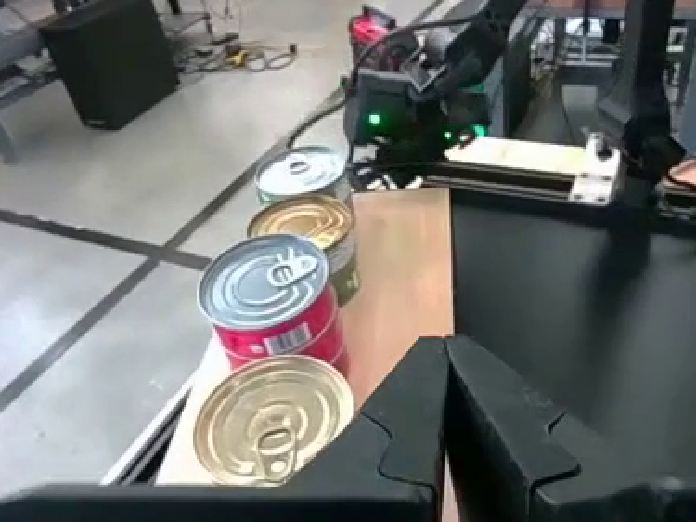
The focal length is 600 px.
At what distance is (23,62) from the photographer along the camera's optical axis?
367.4 centimetres

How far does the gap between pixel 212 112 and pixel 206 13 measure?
4.989 ft

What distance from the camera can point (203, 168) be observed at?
2.959 meters

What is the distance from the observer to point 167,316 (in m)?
2.130

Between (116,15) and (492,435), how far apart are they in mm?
3746

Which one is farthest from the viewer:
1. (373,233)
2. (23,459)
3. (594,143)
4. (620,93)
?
(23,459)

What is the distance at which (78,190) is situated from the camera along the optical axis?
296.1 centimetres

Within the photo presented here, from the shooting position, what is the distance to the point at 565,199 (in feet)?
2.606

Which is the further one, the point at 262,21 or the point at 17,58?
the point at 262,21

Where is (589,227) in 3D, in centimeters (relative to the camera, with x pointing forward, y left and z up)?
(76.2, -31.6, 4.4)

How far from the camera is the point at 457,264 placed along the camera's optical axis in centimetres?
75.0

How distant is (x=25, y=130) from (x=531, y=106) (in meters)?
2.866

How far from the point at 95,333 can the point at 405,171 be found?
1721 mm

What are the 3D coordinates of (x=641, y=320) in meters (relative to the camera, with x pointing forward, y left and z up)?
(0.626, -0.318, -0.064)

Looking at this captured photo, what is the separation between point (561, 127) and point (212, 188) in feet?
5.062

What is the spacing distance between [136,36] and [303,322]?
3.539m

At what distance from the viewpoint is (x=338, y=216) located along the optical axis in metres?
0.499

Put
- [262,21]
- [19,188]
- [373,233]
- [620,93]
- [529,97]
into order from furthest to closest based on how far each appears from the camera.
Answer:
[262,21]
[19,188]
[529,97]
[620,93]
[373,233]

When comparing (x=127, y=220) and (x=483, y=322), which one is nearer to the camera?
(x=483, y=322)

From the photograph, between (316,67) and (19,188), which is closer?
(19,188)

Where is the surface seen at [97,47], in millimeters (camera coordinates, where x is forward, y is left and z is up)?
(3264, 1315, 1127)

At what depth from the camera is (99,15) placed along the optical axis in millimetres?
3249

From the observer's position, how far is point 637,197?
0.737 metres
